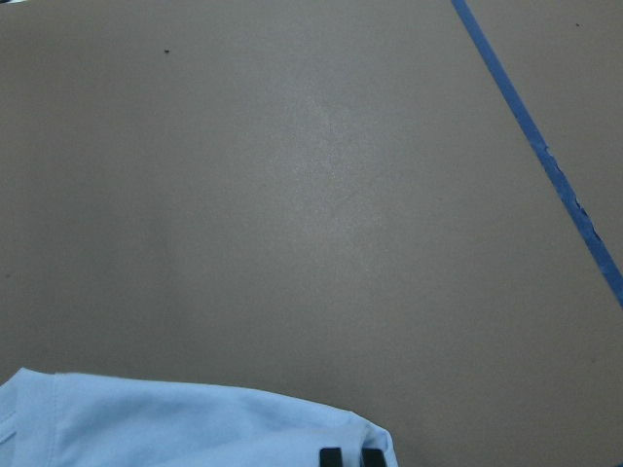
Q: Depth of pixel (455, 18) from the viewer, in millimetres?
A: Somewhere near 329mm.
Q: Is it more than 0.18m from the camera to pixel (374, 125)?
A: yes
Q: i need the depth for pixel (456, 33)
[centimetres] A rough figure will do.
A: That's 32cm.
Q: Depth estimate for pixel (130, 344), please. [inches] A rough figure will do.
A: About 9in from the camera.
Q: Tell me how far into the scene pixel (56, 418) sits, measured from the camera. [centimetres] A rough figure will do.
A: The camera is 22cm from pixel (56, 418).
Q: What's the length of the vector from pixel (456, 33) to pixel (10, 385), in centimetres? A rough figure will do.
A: About 35cm apart.
